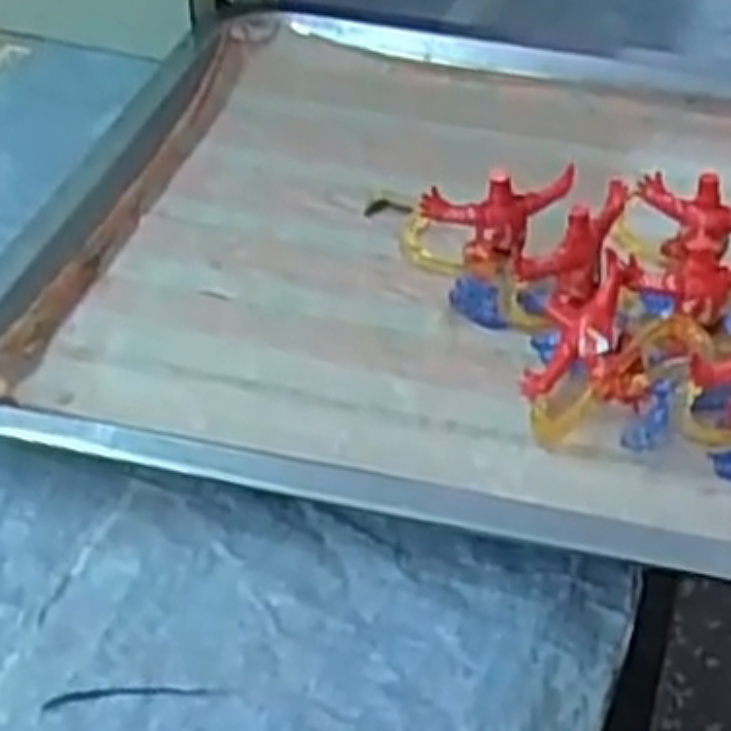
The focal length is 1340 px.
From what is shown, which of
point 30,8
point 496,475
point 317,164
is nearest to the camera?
point 496,475

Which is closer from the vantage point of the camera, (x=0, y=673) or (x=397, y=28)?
(x=0, y=673)

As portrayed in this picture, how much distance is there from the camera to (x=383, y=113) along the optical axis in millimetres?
537

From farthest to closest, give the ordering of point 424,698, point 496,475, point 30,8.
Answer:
point 30,8, point 496,475, point 424,698

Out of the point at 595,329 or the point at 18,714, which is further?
the point at 595,329

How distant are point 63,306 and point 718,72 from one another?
0.917 feet

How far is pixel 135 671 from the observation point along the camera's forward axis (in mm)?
349

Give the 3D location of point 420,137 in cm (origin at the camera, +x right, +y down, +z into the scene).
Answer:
(2.2, -9.1, 52.9)

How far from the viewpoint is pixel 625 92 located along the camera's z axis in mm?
526

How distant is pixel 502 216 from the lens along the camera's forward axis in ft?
1.386

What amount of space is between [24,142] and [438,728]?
303 mm

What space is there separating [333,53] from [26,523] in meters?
0.256

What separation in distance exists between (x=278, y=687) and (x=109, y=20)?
0.334 metres

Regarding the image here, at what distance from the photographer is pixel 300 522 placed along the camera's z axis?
383mm

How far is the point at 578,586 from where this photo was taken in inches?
14.34

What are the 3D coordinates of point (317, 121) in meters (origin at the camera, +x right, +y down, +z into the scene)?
(-0.019, -0.098, 0.536)

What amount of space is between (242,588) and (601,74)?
271 mm

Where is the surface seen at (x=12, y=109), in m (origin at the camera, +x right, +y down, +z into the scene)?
(-0.141, -0.103, 0.550)

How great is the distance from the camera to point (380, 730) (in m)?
0.334

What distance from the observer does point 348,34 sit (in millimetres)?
556

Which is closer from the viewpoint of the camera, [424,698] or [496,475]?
[424,698]

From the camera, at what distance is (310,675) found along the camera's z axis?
0.347m

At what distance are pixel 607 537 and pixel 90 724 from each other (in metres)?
0.136
